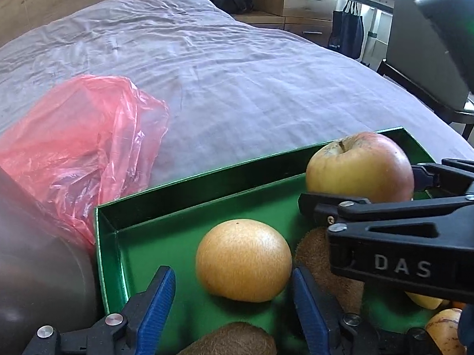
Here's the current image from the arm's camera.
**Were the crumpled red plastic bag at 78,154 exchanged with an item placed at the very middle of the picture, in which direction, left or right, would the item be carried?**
left

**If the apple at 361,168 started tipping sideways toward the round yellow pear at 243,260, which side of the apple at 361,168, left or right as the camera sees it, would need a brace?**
left

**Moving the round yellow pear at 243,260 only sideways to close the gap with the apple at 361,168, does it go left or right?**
right

